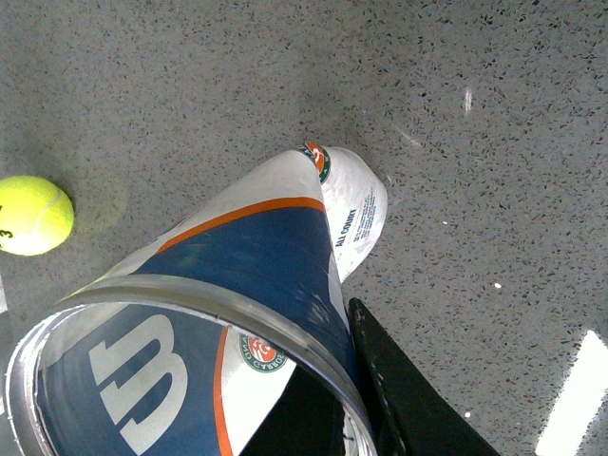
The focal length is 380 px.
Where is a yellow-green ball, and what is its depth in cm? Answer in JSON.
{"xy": [36, 211], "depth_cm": 31.6}
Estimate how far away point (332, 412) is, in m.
0.061
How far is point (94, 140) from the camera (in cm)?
33.0
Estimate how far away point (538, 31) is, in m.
0.201
